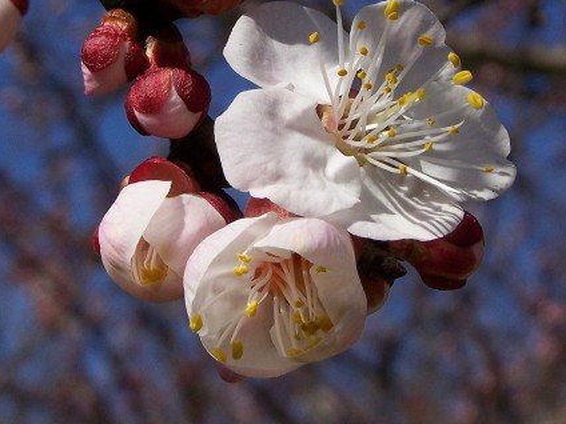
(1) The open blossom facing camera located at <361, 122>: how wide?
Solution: 2.7 cm.
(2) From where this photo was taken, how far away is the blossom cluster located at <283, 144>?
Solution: 11.5 cm.
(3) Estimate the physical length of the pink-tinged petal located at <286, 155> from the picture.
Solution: 1.3 cm.
